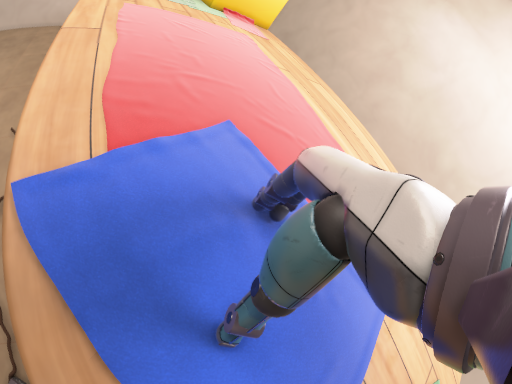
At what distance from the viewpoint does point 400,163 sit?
1770mm

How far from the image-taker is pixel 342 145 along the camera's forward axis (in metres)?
0.55

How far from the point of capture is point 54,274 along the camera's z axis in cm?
11.7

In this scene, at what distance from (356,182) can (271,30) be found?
342.5cm

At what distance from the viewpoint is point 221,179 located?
264mm

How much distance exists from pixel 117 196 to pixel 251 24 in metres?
1.21

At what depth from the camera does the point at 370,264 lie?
0.233 ft

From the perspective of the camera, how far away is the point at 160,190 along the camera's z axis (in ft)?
0.70

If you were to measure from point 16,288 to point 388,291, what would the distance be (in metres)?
0.23

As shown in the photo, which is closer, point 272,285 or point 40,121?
point 272,285

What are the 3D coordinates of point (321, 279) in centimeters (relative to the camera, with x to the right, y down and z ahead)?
(3.0, 4.0, 9.8)

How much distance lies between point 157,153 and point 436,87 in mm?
2175

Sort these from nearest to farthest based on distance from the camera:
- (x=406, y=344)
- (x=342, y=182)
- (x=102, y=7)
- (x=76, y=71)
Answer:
(x=342, y=182), (x=76, y=71), (x=406, y=344), (x=102, y=7)

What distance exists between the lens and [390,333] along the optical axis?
26.5 cm

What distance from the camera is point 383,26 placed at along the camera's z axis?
1594mm

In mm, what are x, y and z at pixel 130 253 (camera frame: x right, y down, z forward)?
(-102, 50, 163)

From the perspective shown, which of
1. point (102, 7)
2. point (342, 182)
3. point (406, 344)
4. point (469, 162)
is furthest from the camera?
point (469, 162)

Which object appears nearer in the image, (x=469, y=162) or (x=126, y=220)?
(x=126, y=220)

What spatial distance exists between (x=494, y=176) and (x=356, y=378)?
202.2cm

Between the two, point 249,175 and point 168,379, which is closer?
point 168,379

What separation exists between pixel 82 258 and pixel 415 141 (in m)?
2.19

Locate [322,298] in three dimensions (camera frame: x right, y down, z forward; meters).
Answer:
(0.077, 0.123, 0.239)

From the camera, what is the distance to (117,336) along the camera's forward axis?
12.2 centimetres
